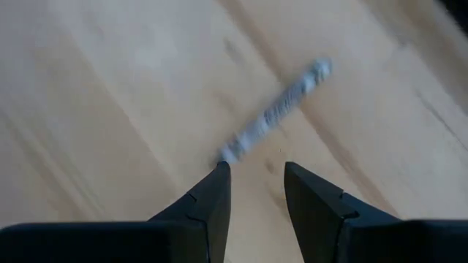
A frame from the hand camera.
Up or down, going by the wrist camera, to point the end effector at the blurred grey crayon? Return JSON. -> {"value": "up"}
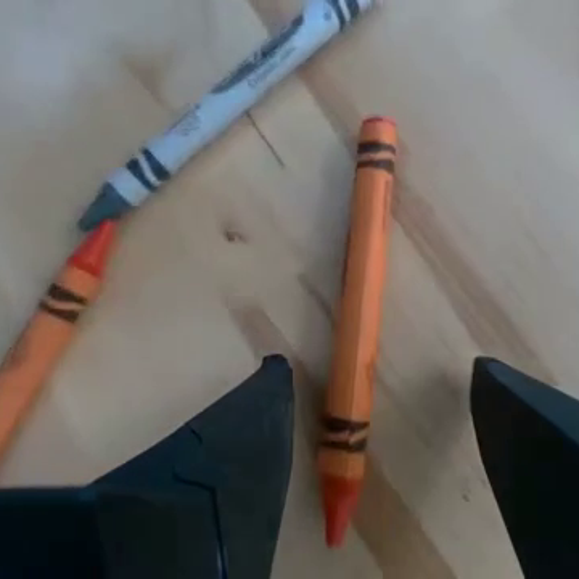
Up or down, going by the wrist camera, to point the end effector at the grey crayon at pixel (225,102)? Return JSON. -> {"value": "up"}
